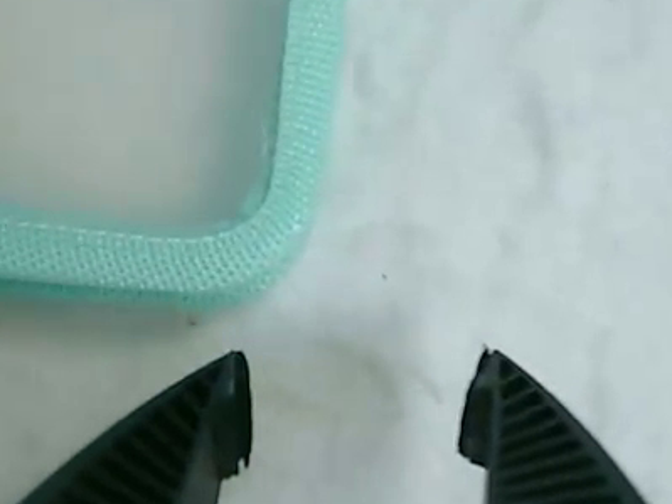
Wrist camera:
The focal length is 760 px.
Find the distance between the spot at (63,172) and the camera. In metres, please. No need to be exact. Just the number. 0.15
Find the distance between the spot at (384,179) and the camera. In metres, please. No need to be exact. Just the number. 0.17
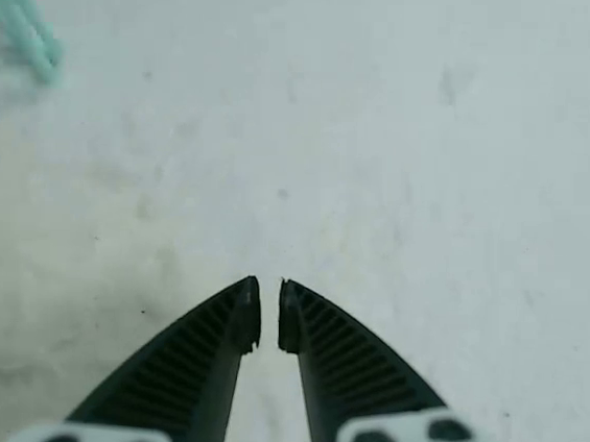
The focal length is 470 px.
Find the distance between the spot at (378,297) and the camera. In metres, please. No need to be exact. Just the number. 0.21
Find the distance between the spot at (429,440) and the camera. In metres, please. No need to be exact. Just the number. 0.08
